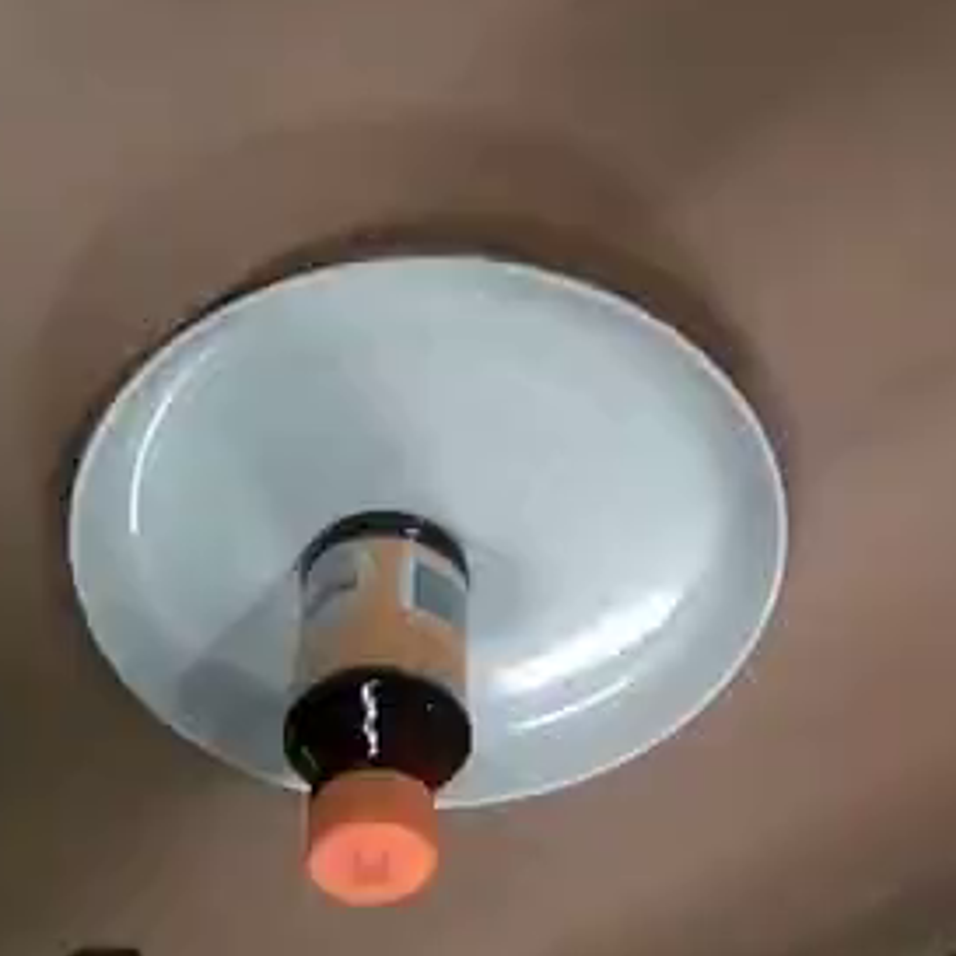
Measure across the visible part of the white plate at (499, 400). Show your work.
Real span ≈ 18.3 cm
Edges: (71, 530), (782, 530)
Span in pixels = 782 - 71 = 711 px
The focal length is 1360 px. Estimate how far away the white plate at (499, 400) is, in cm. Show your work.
Depth = focal length × real span / span in pixels = 1360 × 18.3 / 711 = 35.0 cm
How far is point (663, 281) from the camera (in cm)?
33.2
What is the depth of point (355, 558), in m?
0.348
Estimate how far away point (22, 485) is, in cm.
34.7
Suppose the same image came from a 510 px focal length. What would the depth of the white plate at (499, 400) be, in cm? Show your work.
Depth = focal length × real span / span in pixels = 510 × 18.3 / 711 = 13.1 cm
